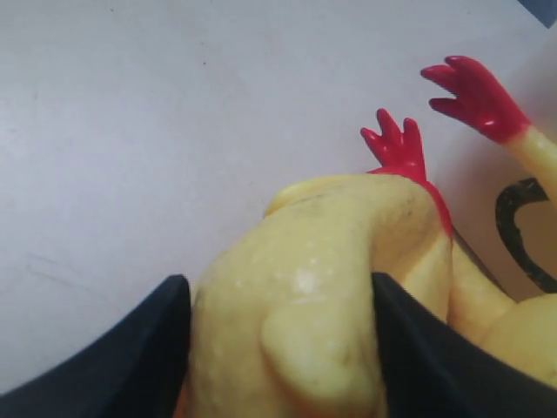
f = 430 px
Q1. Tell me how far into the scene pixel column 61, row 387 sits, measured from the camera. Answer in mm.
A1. 67 mm

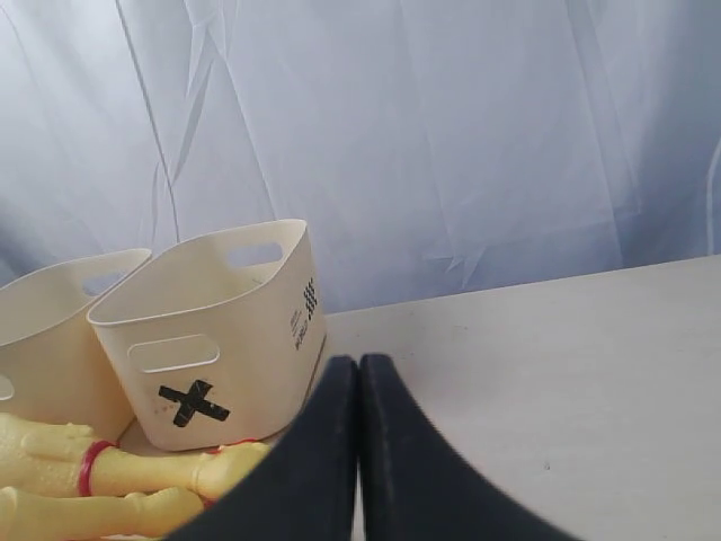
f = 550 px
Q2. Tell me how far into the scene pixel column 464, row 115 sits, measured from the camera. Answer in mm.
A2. 740 mm

